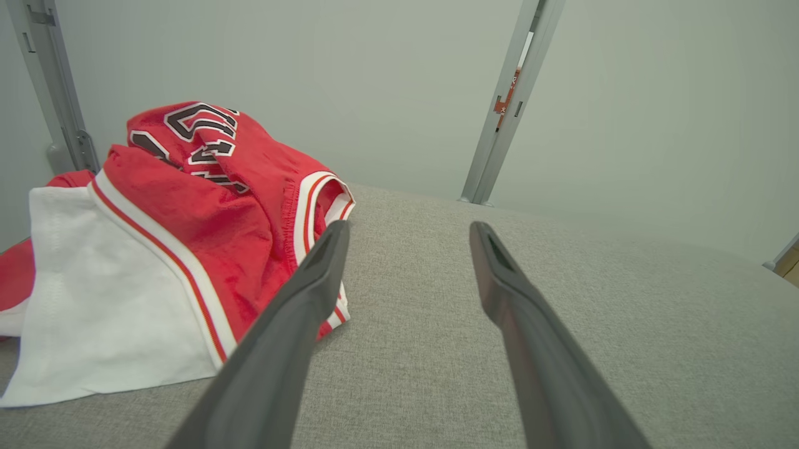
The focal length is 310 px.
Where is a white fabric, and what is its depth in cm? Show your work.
Location: (112, 335)
Edge pixels: (76, 188), (108, 392)
Span in pixels = √((108 - 76)² + (392 - 188)²) = 206 px
Actual span ≈ 12.7 cm
Distance from the camera = focal length × actual span / span in pixels = 310 × 12.7 / 206 = 19.1 cm
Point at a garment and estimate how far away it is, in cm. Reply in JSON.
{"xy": [173, 245], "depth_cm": 19.9}
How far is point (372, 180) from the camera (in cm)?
78.3
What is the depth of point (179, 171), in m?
0.197
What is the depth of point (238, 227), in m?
0.207
